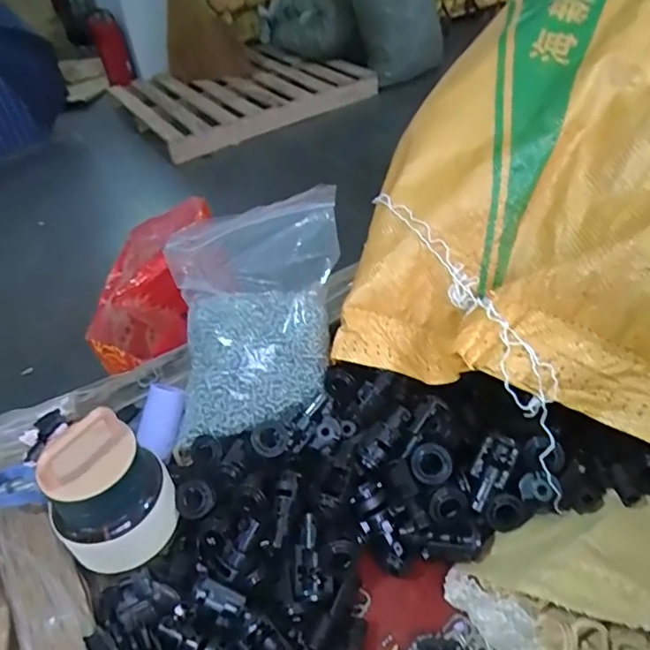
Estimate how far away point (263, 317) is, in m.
0.382
